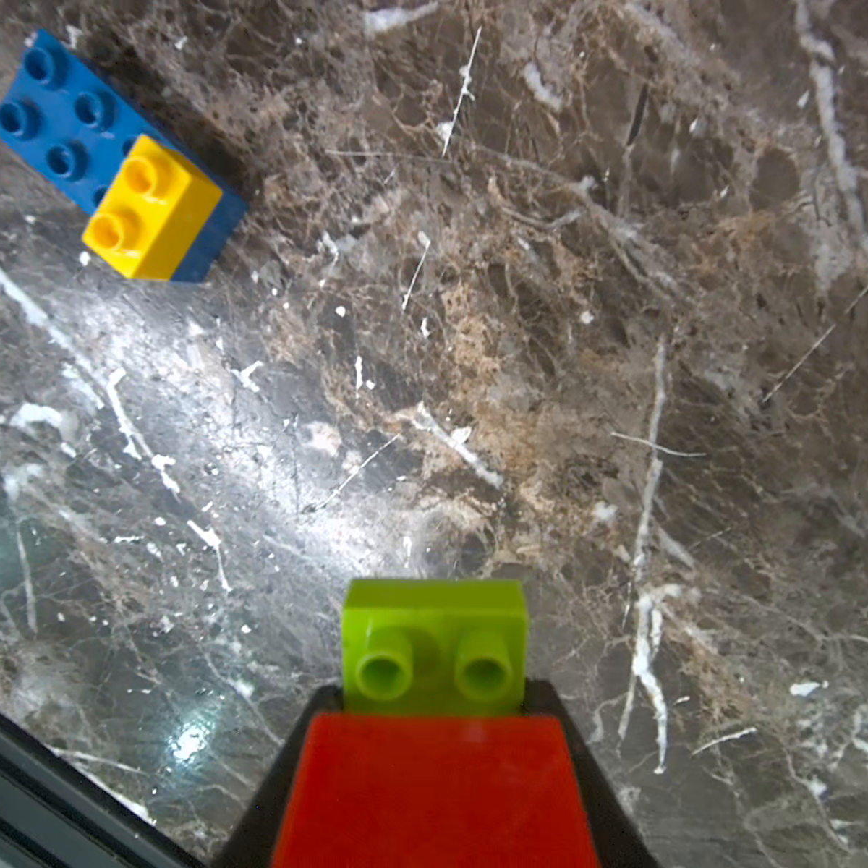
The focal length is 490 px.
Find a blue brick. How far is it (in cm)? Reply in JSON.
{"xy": [63, 127], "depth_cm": 14.3}
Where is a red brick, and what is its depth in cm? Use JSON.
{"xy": [435, 788], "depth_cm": 6.0}
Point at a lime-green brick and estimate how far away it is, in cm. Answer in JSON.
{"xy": [435, 646], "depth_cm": 8.2}
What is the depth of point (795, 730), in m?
0.207
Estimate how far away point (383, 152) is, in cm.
16.0
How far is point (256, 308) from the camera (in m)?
0.172
